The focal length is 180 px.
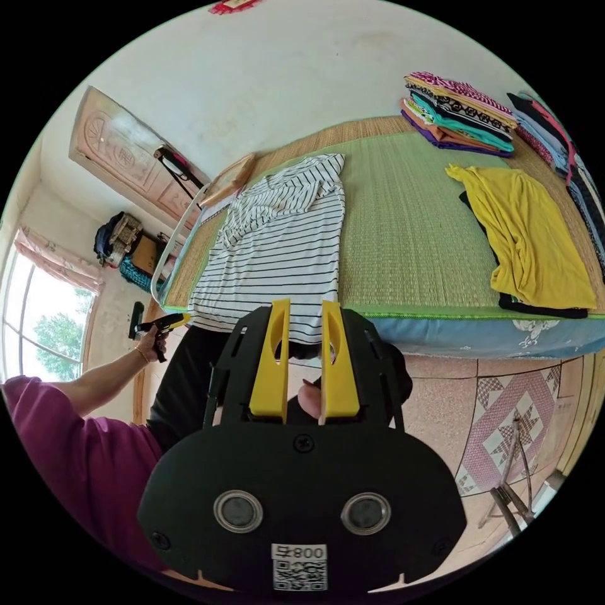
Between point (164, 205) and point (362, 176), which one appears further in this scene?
point (164, 205)

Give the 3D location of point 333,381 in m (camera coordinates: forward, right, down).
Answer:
(0.069, 0.012, 0.031)

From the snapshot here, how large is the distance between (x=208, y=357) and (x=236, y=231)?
0.487 meters

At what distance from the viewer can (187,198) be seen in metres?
1.396

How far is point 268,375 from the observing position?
0.071 metres

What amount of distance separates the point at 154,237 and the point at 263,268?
2.601m

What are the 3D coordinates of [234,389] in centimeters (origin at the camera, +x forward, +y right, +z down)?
(6.4, -2.9, 3.4)

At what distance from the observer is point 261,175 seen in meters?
0.779

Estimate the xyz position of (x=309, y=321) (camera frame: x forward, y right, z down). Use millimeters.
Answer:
(359, 10, 29)

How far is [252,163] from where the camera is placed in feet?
2.808

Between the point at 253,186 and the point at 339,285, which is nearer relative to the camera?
the point at 339,285

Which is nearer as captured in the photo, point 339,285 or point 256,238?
point 339,285

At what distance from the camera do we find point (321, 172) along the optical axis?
52.3 cm

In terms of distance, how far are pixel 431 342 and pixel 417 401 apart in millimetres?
670

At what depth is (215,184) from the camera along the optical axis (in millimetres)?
979

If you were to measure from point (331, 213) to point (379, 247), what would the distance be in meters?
0.183

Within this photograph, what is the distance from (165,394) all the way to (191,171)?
163.7 centimetres

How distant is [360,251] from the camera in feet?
1.192

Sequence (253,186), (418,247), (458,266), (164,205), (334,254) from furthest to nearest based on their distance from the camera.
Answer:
(164,205) > (253,186) > (334,254) > (418,247) > (458,266)

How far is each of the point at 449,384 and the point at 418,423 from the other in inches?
9.82

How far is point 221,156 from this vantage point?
3.070ft

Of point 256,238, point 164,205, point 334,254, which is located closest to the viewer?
point 334,254

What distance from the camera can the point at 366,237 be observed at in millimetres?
368
